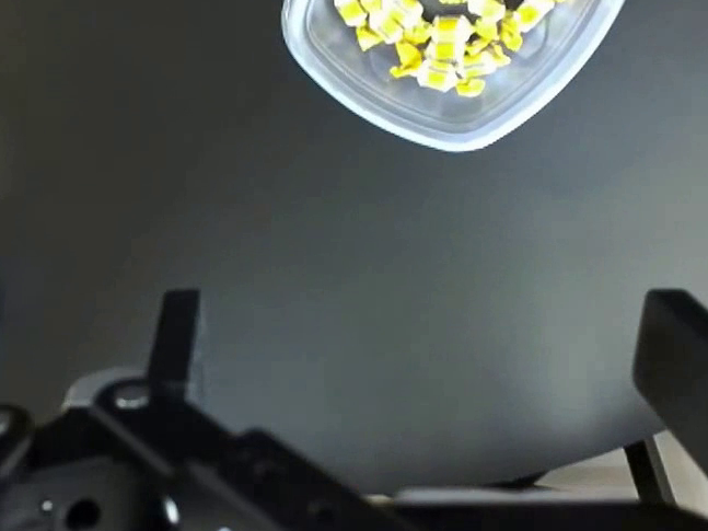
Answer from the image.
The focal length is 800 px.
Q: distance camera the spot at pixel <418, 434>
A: 0.805 m
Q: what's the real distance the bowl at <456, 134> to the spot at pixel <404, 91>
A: 0.047 m
